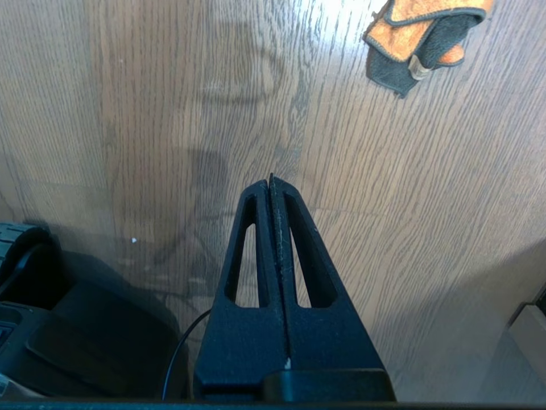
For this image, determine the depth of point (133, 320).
0.502 meters.

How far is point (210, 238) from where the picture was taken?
0.516 meters.

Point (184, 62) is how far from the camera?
0.401 meters.

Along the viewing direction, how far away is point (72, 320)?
0.414 meters.

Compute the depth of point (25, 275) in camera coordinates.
0.437 meters.

